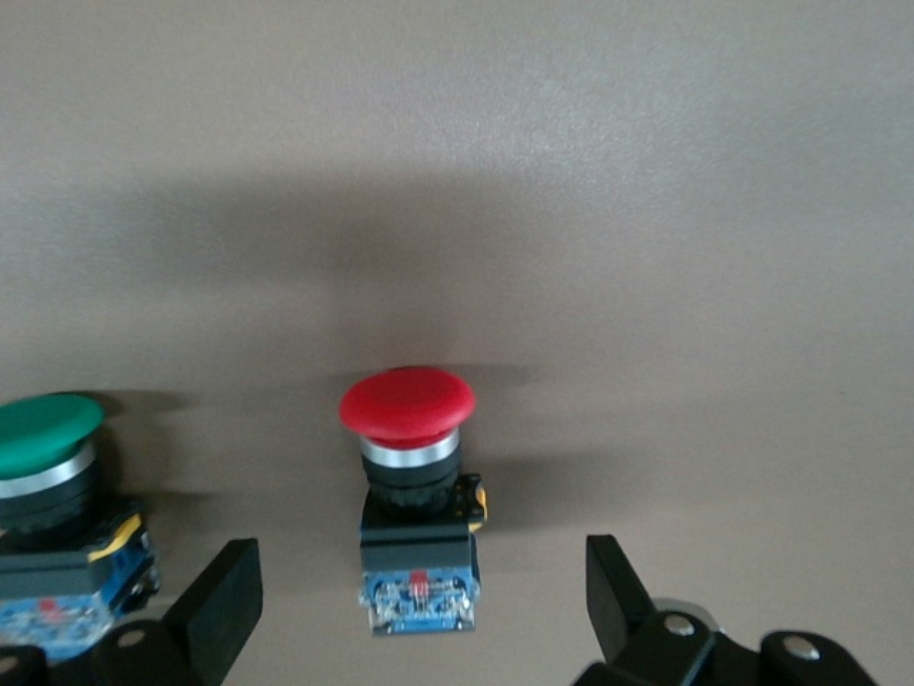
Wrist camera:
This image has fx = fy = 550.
[INFO] the green-capped button seen at [43, 428] to the red button seen at [404, 408] dist: 11 cm
[INFO] width (the red button seen at [404, 408]): 4 cm
